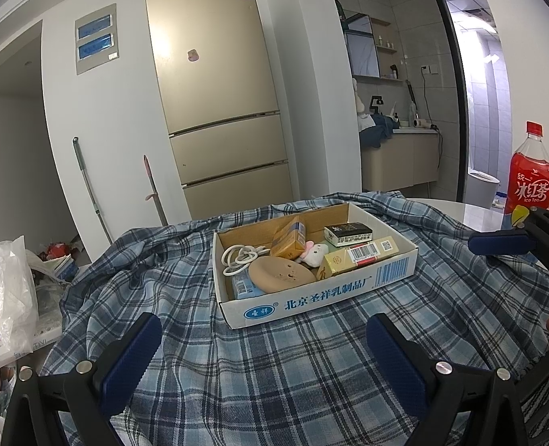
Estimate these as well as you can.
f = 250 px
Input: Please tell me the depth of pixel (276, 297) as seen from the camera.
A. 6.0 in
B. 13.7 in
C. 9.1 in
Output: C. 9.1 in
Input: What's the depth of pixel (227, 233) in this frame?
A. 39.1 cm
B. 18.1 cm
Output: A. 39.1 cm
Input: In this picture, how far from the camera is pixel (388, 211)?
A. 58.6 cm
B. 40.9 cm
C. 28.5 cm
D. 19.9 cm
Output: B. 40.9 cm
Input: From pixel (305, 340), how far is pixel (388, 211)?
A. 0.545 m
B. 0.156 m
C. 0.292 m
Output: C. 0.292 m
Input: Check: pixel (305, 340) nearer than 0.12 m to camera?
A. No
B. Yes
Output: A. No
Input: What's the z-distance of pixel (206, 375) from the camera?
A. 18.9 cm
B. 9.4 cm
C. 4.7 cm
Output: A. 18.9 cm
